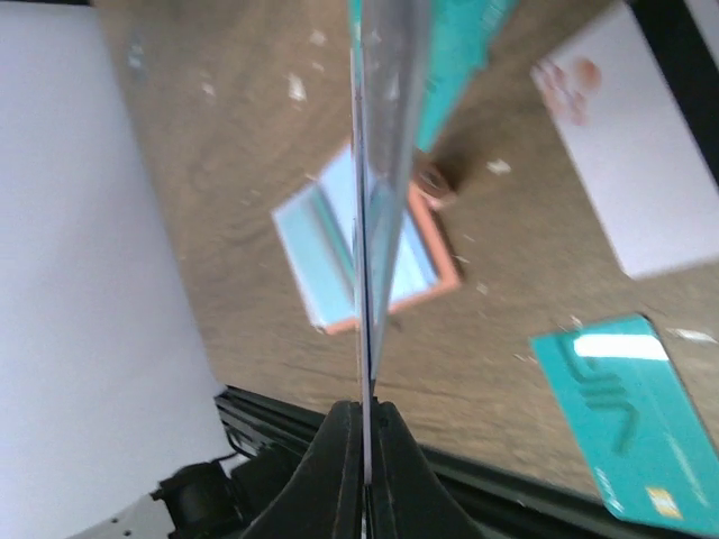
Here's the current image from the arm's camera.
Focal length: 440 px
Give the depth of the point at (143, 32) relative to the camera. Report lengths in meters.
Somewhere near 0.531 m.
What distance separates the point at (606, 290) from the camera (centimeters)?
It's 16.9 cm away.
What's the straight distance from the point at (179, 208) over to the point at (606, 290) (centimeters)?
Close to 58.1 cm.
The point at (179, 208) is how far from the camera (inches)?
The depth is 24.5 in.
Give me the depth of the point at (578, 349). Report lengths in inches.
Maybe 7.3 in.
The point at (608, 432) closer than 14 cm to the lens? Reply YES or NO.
NO
